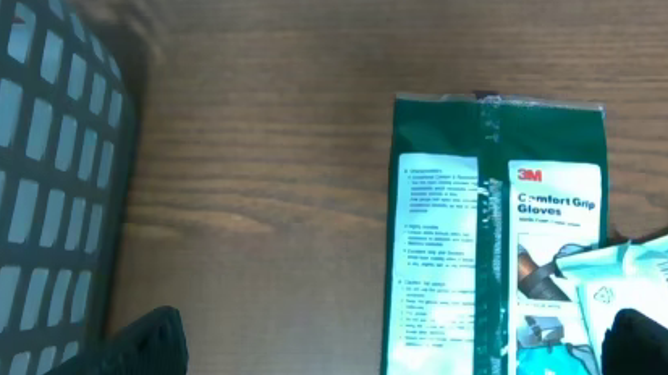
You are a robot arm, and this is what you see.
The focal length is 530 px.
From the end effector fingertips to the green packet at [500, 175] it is 25 cm.
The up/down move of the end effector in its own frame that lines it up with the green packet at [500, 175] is 9 cm down.
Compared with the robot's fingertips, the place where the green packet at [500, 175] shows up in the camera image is higher.
